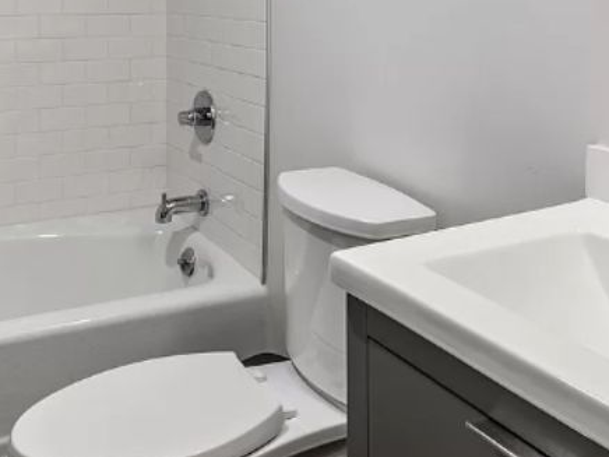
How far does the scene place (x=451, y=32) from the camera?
1.72 m

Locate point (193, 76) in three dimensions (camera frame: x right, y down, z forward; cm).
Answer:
(-39, -53, 298)

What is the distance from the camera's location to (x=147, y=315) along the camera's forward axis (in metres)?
2.37

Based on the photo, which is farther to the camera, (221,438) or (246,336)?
(246,336)

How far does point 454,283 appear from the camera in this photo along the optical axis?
1050 millimetres

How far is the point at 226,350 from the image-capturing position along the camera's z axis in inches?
101

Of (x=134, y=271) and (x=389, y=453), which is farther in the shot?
(x=134, y=271)

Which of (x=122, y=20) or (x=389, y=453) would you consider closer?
(x=389, y=453)

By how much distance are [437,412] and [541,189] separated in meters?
0.69

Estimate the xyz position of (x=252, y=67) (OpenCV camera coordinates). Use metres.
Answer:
(-0.16, -0.48, 2.56)

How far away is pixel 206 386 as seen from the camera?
1.81 meters

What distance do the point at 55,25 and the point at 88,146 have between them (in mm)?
443

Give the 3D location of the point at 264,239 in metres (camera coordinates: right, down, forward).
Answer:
(-0.12, 0.03, 2.60)

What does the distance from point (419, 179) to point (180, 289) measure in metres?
0.95

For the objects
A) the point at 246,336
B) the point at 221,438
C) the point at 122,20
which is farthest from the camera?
the point at 122,20

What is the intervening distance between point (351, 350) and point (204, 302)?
1.37 metres

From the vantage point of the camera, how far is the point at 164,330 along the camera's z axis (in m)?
2.41

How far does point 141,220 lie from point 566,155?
1921 millimetres

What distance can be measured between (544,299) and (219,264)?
5.37 ft

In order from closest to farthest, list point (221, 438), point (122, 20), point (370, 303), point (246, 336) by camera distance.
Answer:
point (370, 303) → point (221, 438) → point (246, 336) → point (122, 20)

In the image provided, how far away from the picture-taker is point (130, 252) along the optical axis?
3031 mm

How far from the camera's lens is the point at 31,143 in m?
3.03

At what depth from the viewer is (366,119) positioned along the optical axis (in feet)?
6.71
